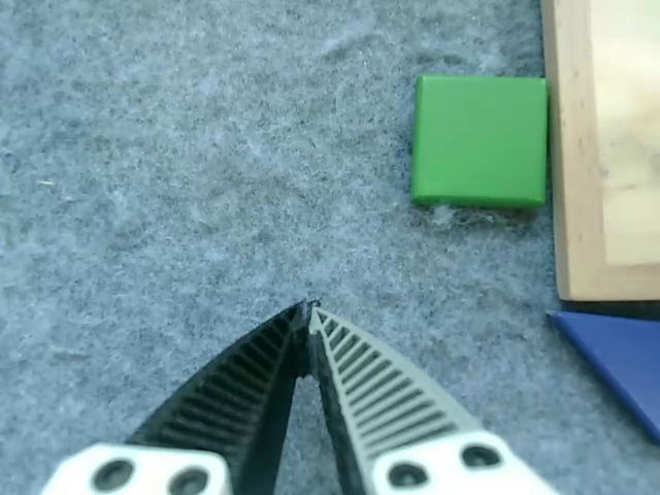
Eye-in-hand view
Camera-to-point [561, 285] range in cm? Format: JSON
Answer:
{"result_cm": 12.4}
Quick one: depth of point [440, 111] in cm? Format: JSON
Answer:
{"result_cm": 12.5}
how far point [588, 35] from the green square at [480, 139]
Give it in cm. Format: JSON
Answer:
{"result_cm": 4.3}
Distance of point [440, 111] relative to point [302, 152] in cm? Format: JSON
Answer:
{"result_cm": 4.0}
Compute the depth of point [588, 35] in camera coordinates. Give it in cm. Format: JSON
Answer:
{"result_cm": 12.8}
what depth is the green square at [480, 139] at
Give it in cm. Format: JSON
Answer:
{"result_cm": 12.4}
